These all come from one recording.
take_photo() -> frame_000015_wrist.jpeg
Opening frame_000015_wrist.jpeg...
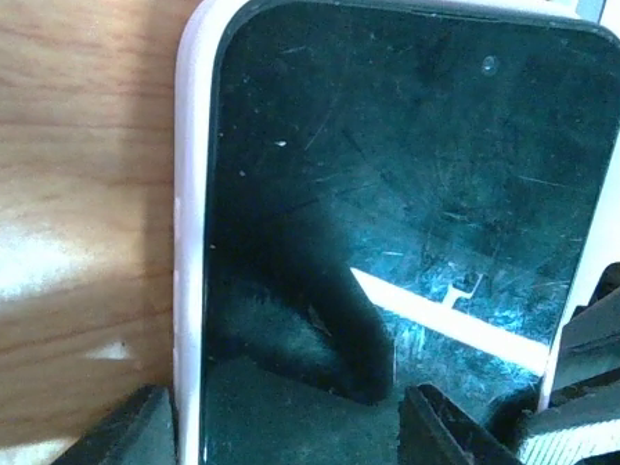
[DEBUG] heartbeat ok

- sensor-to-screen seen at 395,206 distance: 0.10 meters
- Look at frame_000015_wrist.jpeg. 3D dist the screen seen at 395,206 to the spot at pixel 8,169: 0.06 meters
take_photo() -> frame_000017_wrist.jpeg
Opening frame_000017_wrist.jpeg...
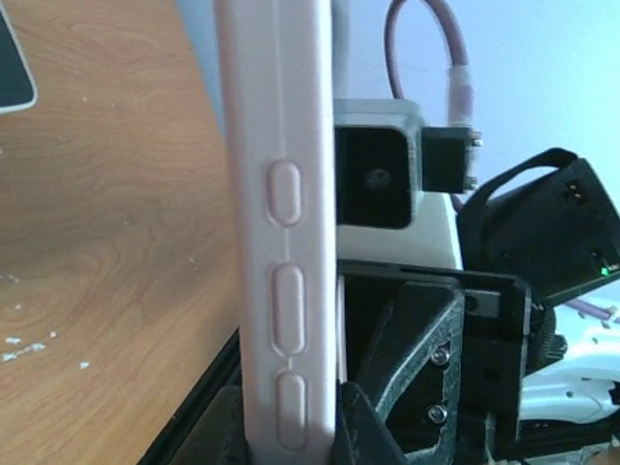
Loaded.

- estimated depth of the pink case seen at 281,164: 0.06 meters
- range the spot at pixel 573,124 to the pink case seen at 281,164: 0.74 meters
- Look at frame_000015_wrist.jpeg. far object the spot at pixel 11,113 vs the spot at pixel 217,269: the spot at pixel 217,269
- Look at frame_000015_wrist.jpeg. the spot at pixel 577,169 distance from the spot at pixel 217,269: 0.08 meters
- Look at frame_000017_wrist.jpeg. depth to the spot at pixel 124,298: 0.40 meters
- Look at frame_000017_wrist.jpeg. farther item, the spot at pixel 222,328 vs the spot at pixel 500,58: the spot at pixel 500,58
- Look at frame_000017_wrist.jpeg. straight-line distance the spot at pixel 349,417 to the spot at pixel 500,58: 0.71 meters
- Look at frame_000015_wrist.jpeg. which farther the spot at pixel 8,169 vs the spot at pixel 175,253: the spot at pixel 175,253
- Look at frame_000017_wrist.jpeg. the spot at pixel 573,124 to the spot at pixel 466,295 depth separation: 0.50 meters
